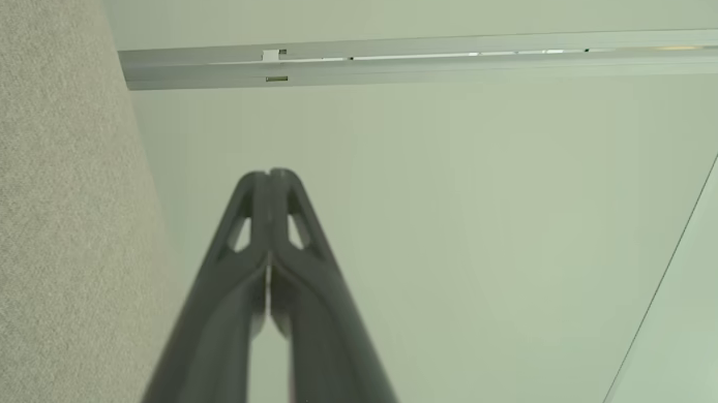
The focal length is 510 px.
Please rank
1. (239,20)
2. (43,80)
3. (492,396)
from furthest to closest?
1. (492,396)
2. (239,20)
3. (43,80)

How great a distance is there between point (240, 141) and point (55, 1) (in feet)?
1.860

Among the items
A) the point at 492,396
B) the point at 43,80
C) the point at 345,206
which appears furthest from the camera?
the point at 492,396

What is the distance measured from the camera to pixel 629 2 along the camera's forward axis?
69.7cm

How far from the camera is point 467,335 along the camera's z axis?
44.05 inches

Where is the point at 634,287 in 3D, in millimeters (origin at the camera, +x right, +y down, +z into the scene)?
(502, 157, 1066)

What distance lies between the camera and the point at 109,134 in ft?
1.125

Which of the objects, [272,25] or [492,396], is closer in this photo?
[272,25]

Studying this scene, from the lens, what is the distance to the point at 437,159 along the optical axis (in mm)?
854

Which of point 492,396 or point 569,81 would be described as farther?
point 492,396

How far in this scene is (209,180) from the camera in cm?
87.5

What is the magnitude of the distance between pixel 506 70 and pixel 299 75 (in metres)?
0.291

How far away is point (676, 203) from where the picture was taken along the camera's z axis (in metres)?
0.939

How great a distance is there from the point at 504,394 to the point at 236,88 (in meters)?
0.948

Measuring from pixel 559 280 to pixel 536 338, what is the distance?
168 mm

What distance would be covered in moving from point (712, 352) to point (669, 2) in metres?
0.799

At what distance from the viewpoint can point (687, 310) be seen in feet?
3.616

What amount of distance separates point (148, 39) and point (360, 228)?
490 millimetres

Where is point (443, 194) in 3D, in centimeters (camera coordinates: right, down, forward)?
(13.6, -1.3, 89.6)

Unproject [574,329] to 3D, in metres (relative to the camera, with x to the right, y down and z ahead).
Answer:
(0.418, 0.251, 1.128)

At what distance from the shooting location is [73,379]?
28.6 cm

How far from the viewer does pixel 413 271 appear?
100.5 centimetres

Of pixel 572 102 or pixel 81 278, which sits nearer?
pixel 81 278
